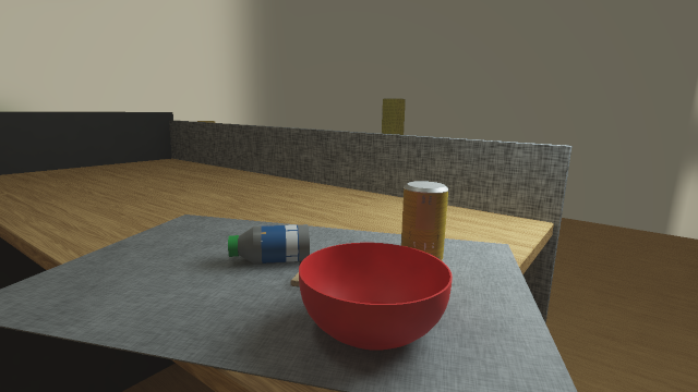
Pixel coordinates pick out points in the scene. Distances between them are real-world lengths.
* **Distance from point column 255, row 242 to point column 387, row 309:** 0.271 metres
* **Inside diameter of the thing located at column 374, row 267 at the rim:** 0.149 metres
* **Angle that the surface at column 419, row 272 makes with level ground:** 76 degrees
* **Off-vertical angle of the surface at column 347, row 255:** 5 degrees
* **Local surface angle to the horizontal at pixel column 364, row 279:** 56 degrees
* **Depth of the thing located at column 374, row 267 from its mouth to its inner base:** 0.061 metres
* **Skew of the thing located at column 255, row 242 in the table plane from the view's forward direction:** 78 degrees
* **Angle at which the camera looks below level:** 13 degrees
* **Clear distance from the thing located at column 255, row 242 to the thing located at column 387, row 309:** 0.100 metres
